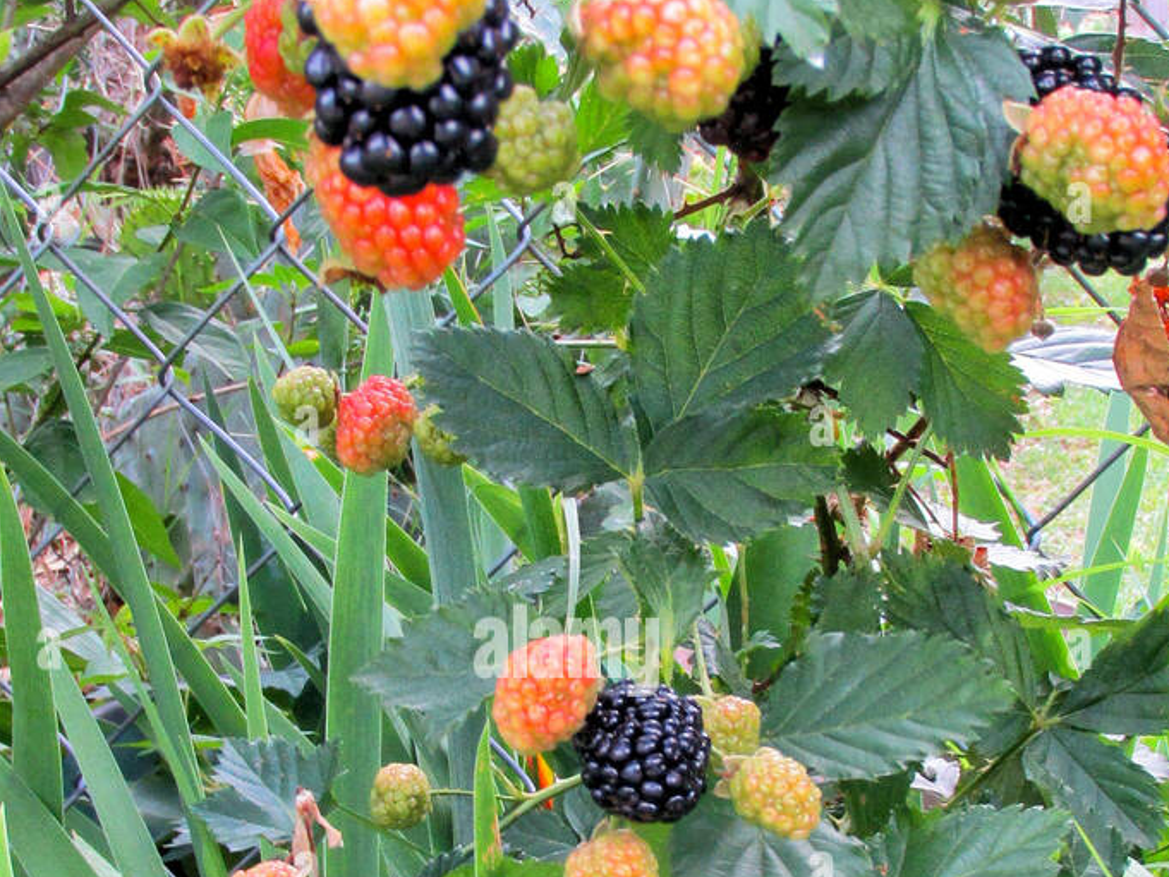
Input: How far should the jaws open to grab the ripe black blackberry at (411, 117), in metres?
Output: 0.021 metres
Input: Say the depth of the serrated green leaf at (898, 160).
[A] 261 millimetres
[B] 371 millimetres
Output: A
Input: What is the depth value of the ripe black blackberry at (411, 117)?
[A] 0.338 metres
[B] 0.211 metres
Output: B
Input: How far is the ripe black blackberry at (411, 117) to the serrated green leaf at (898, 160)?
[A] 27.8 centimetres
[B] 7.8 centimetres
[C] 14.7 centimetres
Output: B
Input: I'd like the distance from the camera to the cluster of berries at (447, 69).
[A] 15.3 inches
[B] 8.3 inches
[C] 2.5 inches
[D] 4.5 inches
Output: B
